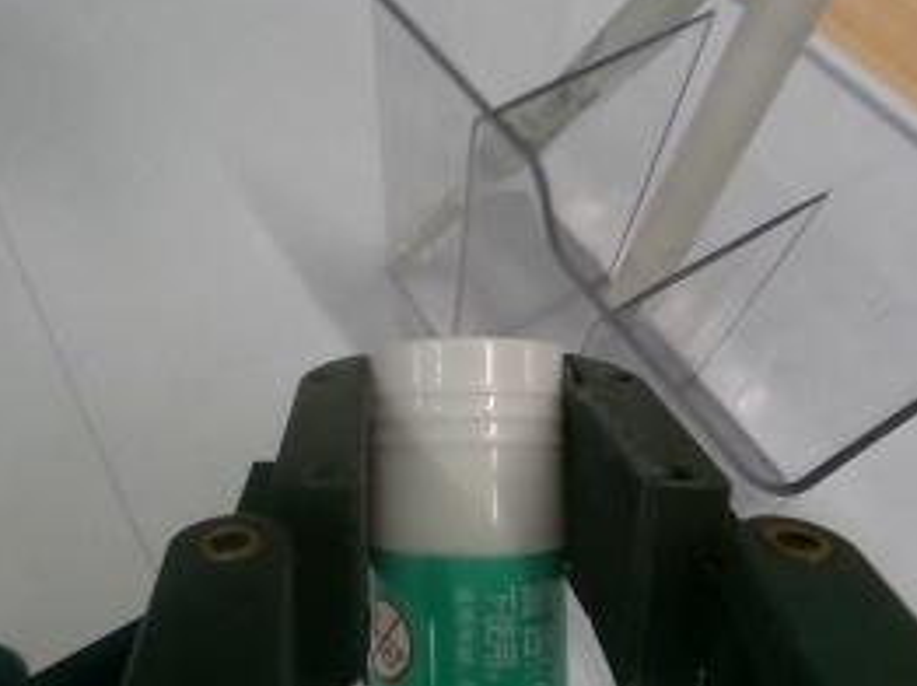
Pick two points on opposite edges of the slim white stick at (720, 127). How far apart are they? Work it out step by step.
Physical size ≈ 1.1 cm
Opposite edges: (696, 115), (746, 141)
Size in the image = sqrt((746 - 696)^2 + (141 - 115)^2) = 56 px
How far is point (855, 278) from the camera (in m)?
0.154
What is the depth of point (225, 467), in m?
0.213
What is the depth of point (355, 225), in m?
0.253
